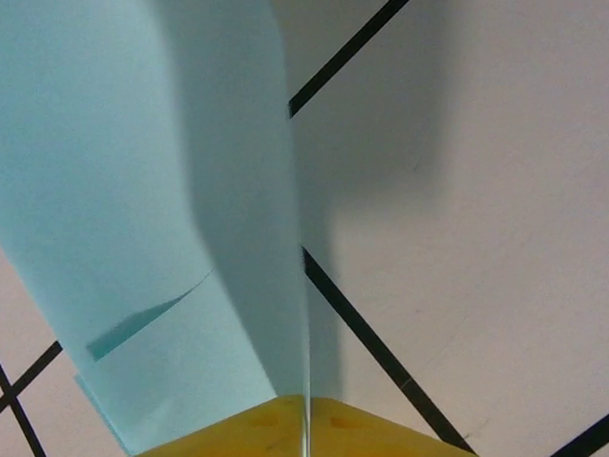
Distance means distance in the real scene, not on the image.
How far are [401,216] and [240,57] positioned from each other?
0.062 meters

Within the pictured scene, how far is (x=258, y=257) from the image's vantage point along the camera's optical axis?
0.121 meters

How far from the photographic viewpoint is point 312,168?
0.395 feet

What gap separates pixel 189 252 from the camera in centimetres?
12.6

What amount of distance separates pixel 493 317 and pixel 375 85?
0.062 metres

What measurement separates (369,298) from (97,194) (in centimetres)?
8.7

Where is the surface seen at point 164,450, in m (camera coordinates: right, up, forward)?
(-0.021, -0.033, 0.068)

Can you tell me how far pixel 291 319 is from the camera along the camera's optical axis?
11.6 centimetres

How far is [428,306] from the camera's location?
0.106 metres

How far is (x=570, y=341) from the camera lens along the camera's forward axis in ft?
0.313

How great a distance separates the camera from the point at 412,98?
115 mm

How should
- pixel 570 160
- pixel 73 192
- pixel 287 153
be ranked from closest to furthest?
pixel 570 160
pixel 287 153
pixel 73 192

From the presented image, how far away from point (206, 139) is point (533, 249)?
0.086 m

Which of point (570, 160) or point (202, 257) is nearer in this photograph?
point (570, 160)

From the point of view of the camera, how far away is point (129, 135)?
0.451 feet

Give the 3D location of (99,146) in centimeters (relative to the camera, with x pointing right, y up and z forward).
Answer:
(-6.2, 2.5, 14.1)

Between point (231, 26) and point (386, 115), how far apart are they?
51mm

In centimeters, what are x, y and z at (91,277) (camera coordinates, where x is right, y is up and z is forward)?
(-6.3, -1.5, 13.7)

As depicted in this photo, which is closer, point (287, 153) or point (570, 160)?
point (570, 160)

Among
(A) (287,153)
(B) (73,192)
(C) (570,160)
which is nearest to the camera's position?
(C) (570,160)

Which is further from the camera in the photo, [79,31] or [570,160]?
[79,31]

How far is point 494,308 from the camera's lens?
101mm
